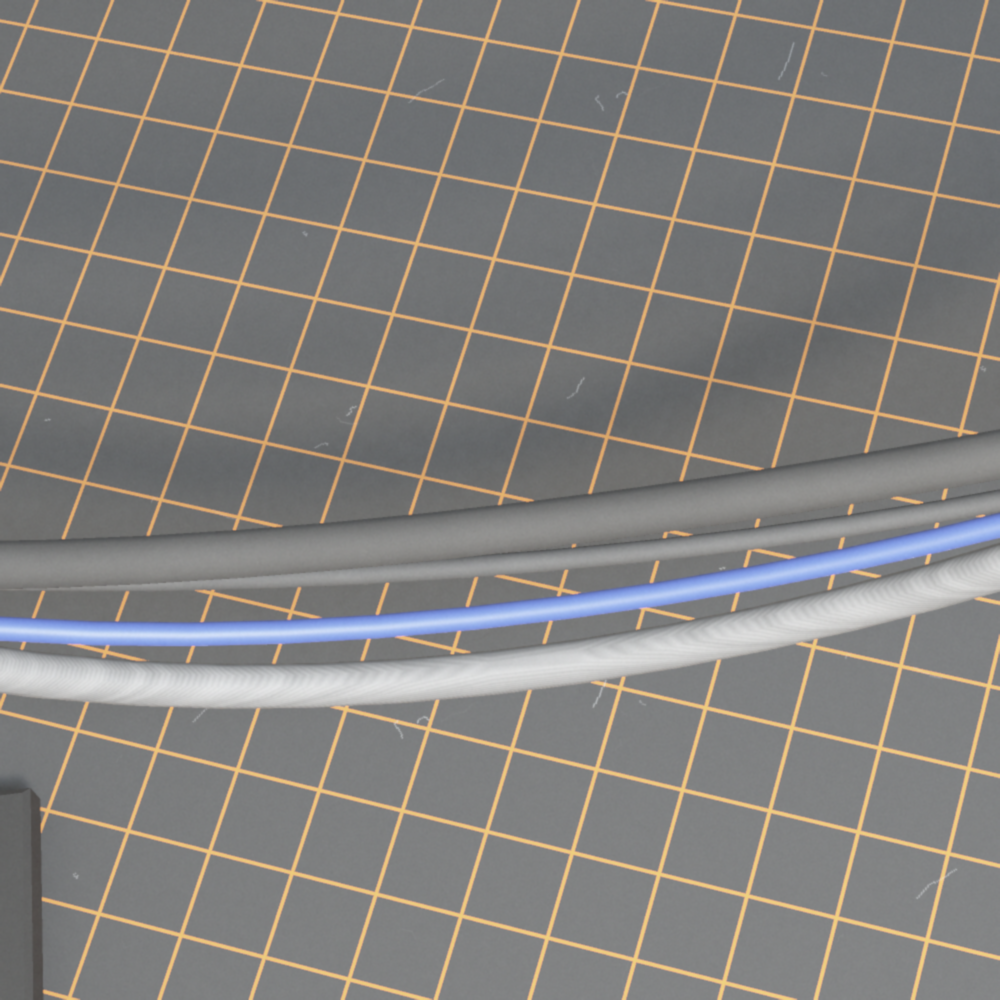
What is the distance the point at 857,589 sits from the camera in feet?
2.26

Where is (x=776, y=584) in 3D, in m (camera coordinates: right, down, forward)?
(0.064, 0.020, 0.669)

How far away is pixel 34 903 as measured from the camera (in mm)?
866

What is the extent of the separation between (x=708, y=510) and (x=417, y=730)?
27.6cm

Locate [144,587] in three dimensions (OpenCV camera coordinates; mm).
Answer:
(-79, 19, 642)

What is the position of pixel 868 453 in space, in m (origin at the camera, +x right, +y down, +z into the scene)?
(0.079, -0.010, 0.623)

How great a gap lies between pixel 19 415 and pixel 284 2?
0.572 feet

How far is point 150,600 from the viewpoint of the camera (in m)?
0.91

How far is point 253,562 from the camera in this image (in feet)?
2.07

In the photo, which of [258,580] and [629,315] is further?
[629,315]

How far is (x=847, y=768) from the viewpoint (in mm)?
860

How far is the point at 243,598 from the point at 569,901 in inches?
5.68

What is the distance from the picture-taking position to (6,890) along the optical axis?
0.86 meters

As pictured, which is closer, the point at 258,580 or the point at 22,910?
the point at 258,580

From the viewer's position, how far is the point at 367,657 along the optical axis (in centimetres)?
89.5

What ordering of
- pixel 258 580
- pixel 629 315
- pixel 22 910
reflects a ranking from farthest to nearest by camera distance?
pixel 629 315
pixel 22 910
pixel 258 580

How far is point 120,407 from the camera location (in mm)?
942

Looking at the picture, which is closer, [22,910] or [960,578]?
[960,578]

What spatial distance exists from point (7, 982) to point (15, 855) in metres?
0.04

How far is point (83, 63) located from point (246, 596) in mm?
213

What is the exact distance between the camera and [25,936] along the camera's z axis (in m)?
0.86

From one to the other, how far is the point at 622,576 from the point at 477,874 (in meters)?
0.10

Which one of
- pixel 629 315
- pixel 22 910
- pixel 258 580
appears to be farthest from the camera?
pixel 629 315
